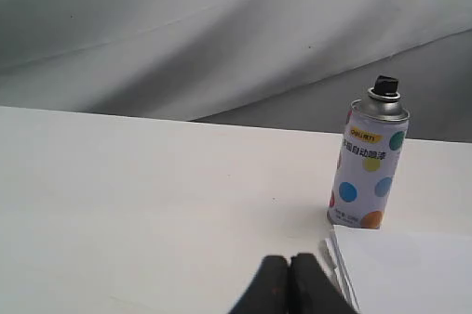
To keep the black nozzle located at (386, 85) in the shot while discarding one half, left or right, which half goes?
left
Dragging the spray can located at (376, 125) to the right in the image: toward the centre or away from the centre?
away from the centre
